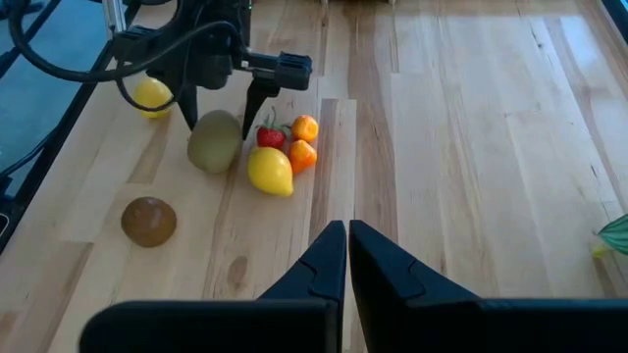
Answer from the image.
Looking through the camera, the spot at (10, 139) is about 147.4 cm away.
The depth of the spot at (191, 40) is 25.3 cm.
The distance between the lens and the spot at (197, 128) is 33.3 cm.
